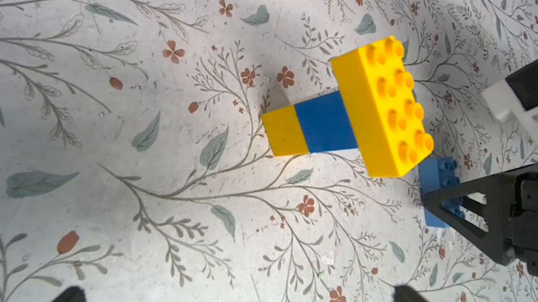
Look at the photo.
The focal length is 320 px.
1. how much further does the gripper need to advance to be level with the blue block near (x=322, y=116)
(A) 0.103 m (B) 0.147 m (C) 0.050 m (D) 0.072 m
(A) 0.103 m
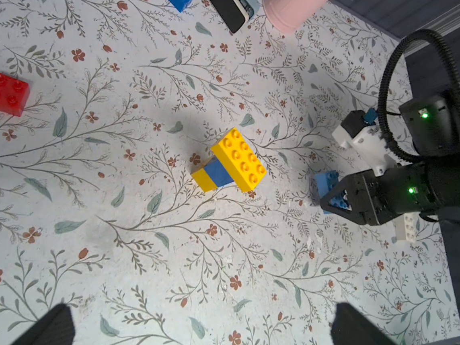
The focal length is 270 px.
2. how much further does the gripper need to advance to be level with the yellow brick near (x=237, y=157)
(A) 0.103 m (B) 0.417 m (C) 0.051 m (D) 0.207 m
(D) 0.207 m
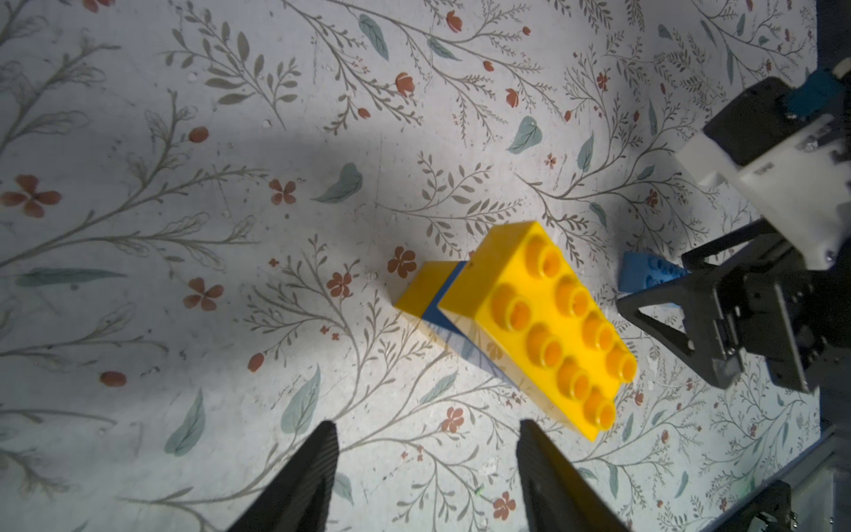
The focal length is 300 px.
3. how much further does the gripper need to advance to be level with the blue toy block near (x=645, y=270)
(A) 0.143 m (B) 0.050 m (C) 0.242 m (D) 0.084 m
(A) 0.143 m
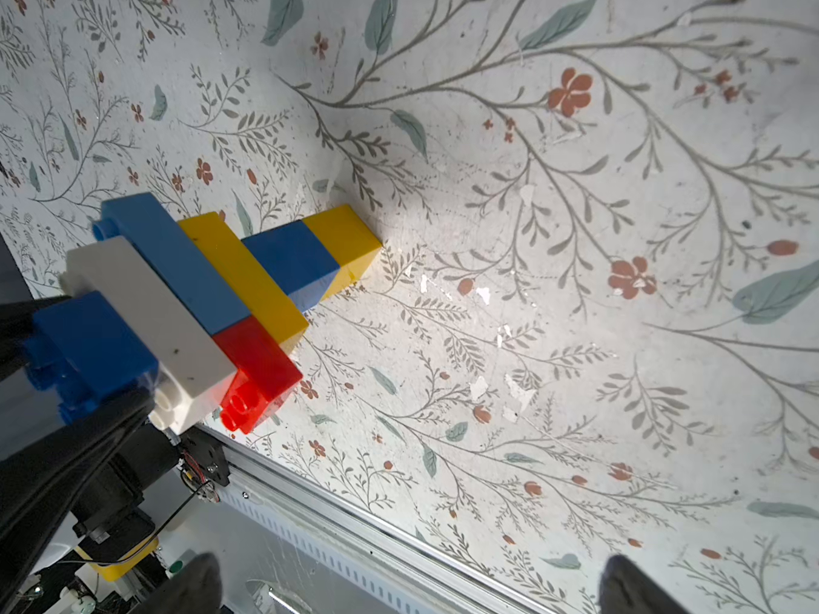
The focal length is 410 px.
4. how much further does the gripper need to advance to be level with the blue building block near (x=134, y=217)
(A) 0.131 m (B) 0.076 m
(B) 0.076 m
